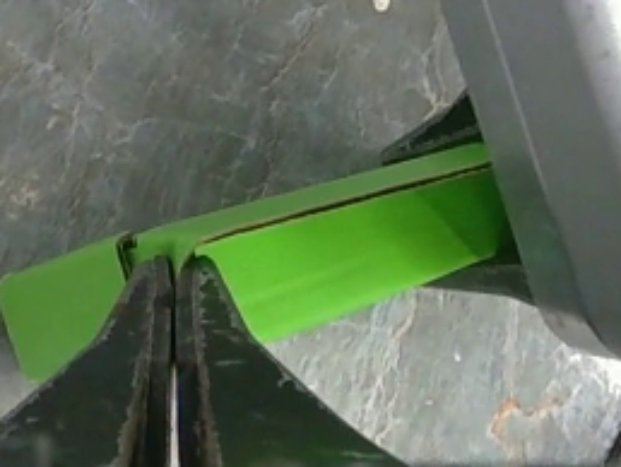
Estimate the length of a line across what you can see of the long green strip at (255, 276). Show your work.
Actual span ~ 2.4 cm
Endpoints: (238, 208), (272, 338)
Span in the image = sqrt((272 - 238)**2 + (338 - 208)**2) = 134 px
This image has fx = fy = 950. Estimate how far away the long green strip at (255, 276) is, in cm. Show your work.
Distance from the camera = focal length * actual span / span in the image = 950 * 2.4 / 134 = 17.0 cm
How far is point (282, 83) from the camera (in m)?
0.273
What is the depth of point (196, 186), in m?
0.257
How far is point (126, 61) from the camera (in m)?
0.255
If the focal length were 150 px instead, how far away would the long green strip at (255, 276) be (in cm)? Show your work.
Distance from the camera = focal length * actual span / span in the image = 150 * 2.4 / 134 = 2.7 cm
